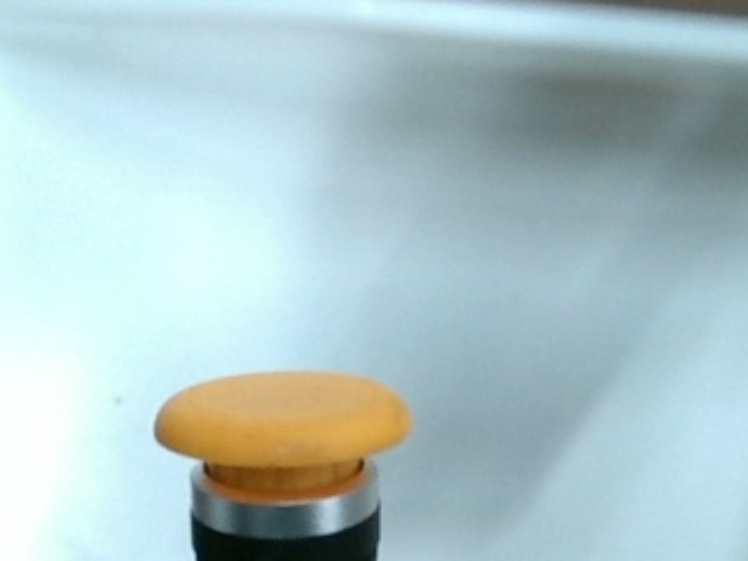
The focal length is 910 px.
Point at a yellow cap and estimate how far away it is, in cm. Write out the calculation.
Position in the image: (267, 433)
Endpoints: (155, 433), (405, 433)
Size in the image = 405 - 155 = 250 px
Physical size ≈ 3.9 cm
Distance = focal length * physical size / size in the image = 910 * 3.9 / 250 = 14.2 cm
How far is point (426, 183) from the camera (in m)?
0.190
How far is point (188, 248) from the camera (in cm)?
19.3
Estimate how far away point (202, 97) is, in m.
0.183
